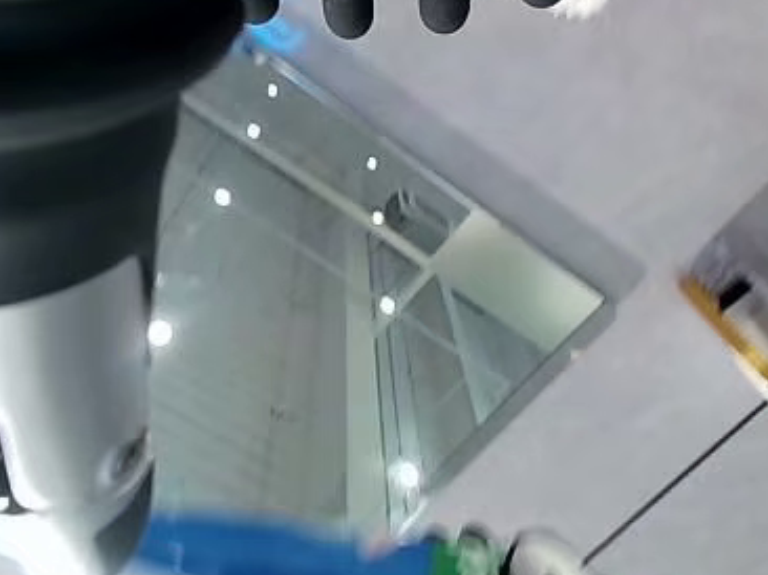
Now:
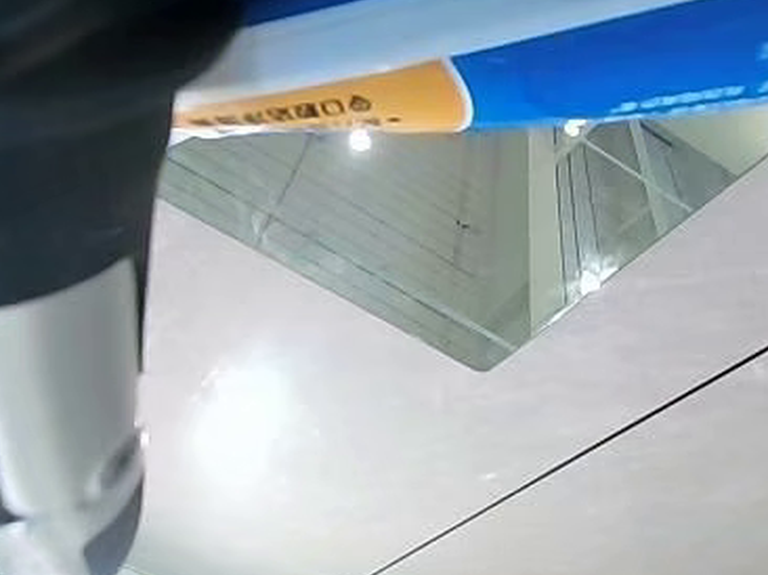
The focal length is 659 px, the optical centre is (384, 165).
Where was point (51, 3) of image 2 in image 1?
on the gripper
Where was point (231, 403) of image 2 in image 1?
out of view
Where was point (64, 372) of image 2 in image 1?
on the gripper
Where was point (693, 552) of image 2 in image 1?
out of view
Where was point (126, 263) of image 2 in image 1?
on the gripper
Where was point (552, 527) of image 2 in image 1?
out of view
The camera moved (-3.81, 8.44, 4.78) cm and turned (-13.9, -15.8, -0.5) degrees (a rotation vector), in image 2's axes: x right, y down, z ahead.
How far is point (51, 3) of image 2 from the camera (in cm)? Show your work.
Match in image 1: it moves with the camera, so can't triangulate
Depth ≈ 5.9 cm
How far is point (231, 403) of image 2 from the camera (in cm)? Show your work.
Match in image 1: out of view, so can't triangulate
Depth ≈ 87.6 cm
